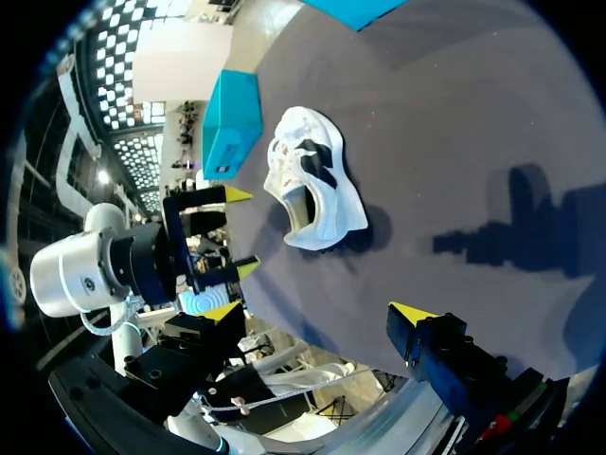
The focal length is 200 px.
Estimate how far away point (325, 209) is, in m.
0.27
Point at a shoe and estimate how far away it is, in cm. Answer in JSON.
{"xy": [312, 185], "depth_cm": 27.1}
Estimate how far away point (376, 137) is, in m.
0.27
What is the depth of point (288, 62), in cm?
39.5
